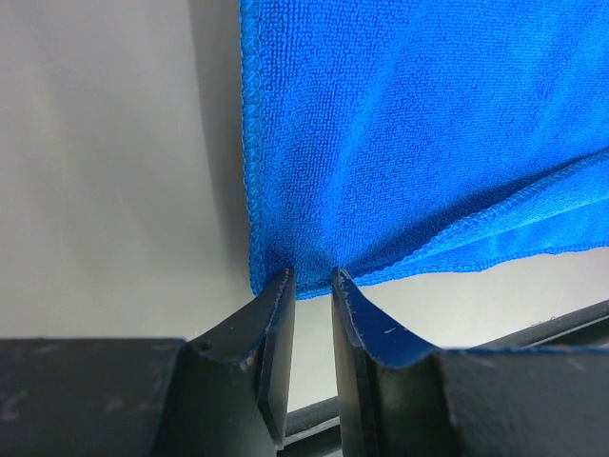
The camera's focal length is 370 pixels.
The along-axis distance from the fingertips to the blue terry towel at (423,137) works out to four centimetres.
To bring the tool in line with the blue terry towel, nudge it right.
